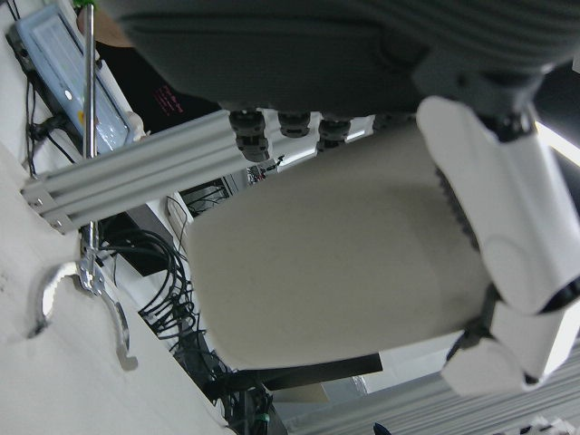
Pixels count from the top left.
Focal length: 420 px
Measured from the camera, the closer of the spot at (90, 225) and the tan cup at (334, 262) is the tan cup at (334, 262).
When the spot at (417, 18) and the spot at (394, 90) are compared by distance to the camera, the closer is the spot at (417, 18).
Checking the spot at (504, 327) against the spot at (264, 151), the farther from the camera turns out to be the spot at (264, 151).
